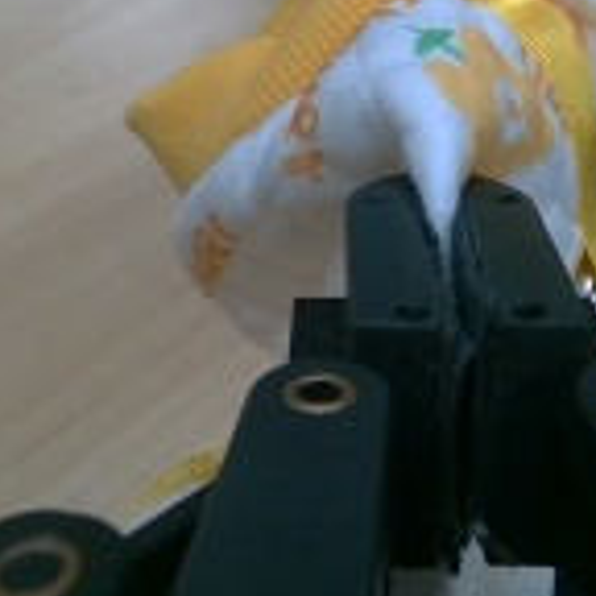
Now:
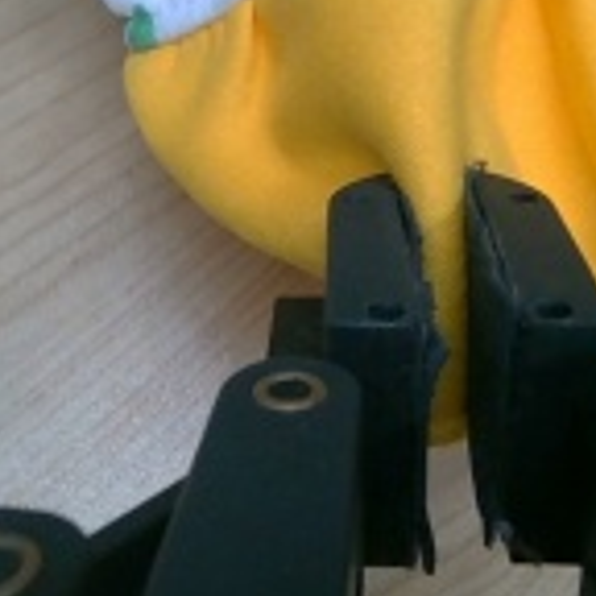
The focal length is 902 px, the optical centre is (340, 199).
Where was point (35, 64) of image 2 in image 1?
hidden
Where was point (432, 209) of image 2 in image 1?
moved
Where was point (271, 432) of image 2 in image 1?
on the gripper
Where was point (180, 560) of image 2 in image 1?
on the gripper
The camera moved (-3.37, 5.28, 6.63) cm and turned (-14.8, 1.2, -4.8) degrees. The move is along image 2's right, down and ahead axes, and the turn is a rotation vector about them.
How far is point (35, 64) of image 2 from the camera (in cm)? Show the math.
In image 1: hidden, so can't triangulate
Depth by eye ~ 16.3 cm
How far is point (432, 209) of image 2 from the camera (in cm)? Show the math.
In image 1: it moved, so can't triangulate
Depth by eye ~ 9.7 cm
